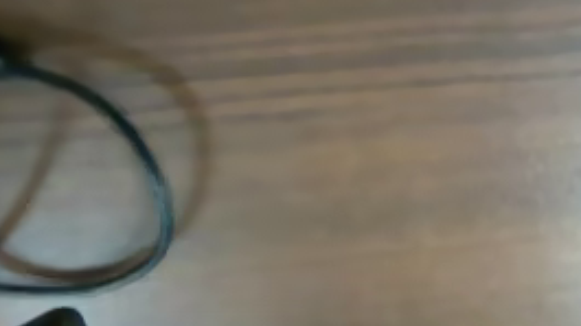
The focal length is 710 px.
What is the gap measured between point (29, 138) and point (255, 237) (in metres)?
0.096

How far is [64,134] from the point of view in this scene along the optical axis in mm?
303

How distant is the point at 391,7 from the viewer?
25.4cm

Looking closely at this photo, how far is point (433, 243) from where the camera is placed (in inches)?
11.69

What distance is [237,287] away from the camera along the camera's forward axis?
0.324 metres

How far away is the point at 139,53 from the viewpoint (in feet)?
0.922

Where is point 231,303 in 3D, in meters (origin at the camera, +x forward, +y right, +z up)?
(0.328, -0.024, -0.061)

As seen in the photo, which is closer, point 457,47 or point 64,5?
point 457,47

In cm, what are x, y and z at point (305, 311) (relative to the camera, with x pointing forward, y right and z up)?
(32.4, 0.8, -6.5)

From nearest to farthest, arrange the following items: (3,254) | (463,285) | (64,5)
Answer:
(64,5), (463,285), (3,254)

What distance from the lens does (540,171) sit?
0.273 meters

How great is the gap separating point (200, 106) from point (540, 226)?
0.145m

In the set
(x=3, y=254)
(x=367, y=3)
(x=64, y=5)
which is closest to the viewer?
(x=367, y=3)

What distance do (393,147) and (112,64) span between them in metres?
0.111

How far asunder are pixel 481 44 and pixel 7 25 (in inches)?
6.90

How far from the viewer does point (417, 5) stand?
25.2cm

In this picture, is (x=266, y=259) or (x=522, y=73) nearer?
(x=522, y=73)

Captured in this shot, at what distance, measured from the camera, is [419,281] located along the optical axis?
0.307 m

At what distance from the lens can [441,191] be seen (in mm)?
285

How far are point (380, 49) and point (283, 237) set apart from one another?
0.305 ft

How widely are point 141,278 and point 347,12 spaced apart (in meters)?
0.151

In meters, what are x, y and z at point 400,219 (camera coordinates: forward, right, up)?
(0.294, 0.046, -0.024)

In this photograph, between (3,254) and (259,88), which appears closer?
(259,88)
